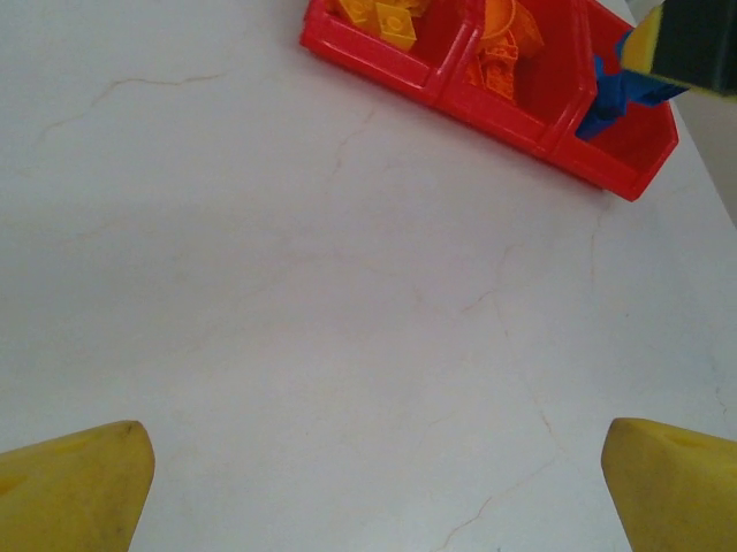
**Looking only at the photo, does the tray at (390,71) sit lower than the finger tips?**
no

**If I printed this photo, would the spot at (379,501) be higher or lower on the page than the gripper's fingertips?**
lower

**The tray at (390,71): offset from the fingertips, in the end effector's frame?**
1.4 cm right, 6.3 cm up and 32.9 cm forward

